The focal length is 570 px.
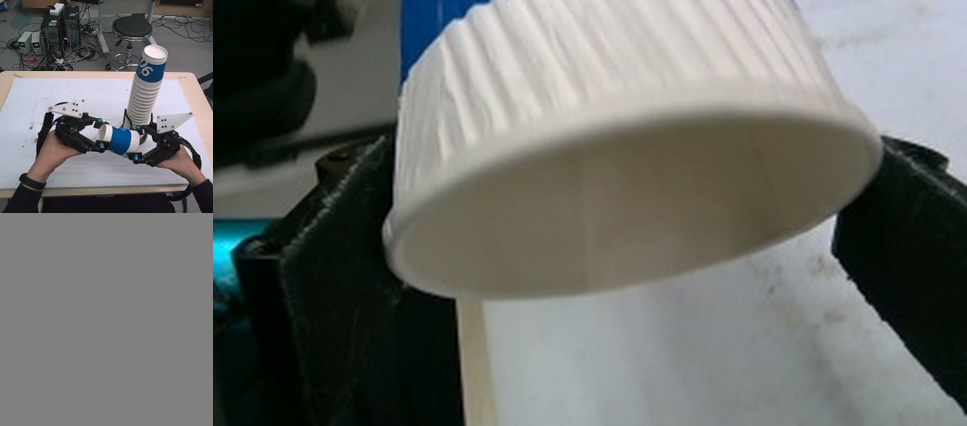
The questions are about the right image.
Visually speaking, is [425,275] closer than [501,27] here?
No

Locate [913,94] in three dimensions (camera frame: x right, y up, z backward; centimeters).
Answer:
(21.8, 7.9, -38.3)

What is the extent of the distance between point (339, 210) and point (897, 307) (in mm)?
85

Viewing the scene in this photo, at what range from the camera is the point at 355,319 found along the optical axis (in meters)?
0.081

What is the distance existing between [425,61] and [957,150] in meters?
0.360

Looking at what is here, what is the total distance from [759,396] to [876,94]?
246 millimetres

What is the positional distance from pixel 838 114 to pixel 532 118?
1.50 inches

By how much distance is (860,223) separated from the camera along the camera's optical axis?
97 millimetres

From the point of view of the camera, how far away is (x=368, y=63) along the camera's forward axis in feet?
5.946

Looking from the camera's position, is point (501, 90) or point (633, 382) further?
point (633, 382)

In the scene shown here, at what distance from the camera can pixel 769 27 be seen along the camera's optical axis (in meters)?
0.070

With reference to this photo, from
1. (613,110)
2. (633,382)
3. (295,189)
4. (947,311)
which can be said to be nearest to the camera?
(613,110)

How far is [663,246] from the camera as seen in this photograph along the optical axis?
0.374ft

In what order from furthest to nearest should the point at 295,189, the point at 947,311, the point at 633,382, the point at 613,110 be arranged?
the point at 295,189
the point at 633,382
the point at 947,311
the point at 613,110

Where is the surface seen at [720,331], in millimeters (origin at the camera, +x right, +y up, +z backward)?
(62, -56, -272)

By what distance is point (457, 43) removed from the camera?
0.231ft

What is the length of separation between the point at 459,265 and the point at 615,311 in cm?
19.5

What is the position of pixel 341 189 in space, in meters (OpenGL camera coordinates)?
(-0.035, 0.003, -0.080)

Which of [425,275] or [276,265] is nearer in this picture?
[276,265]

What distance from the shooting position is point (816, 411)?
23.8 centimetres

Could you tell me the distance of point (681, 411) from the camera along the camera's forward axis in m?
0.246

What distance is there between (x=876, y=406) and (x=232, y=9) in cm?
34.1

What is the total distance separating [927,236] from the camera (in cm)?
8.3
